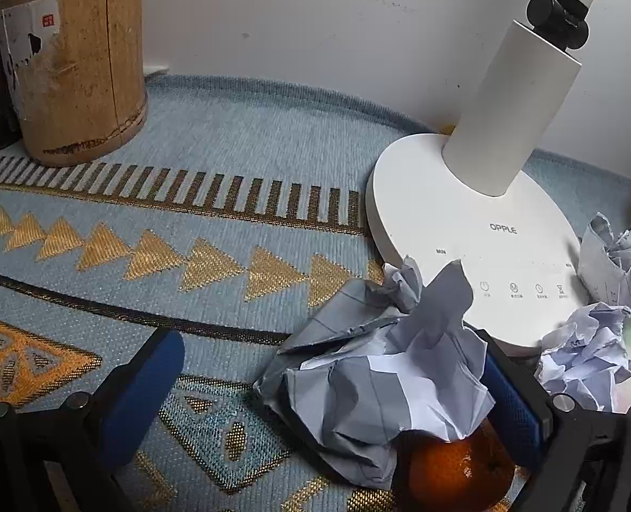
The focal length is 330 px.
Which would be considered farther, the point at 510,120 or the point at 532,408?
the point at 510,120

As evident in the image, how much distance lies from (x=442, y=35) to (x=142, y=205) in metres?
0.31

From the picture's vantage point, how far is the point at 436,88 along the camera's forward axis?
0.30 metres

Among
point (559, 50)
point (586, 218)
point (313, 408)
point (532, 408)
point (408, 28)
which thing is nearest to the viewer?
point (532, 408)

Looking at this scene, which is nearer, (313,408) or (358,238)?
(313,408)

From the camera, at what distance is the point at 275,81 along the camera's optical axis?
12.10 inches

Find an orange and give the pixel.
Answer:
(458, 468)

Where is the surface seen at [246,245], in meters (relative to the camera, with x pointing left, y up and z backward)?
(0.046, 0.007, -0.215)

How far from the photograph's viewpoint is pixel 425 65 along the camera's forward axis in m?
0.28

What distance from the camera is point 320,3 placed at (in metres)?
0.24

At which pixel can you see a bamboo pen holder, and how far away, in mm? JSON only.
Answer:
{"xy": [77, 60], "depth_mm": 159}

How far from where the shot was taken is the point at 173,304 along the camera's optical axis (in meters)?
0.18

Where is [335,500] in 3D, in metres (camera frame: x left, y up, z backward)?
(-0.010, -0.126, -0.134)

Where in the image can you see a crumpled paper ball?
(378, 388)

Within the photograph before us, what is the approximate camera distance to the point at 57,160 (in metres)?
0.21

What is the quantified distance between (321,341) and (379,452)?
5.8cm

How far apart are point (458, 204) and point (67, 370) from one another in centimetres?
29.7

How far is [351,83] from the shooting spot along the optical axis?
0.31 metres

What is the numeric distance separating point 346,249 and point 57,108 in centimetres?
25.1

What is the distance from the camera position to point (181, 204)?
0.22m
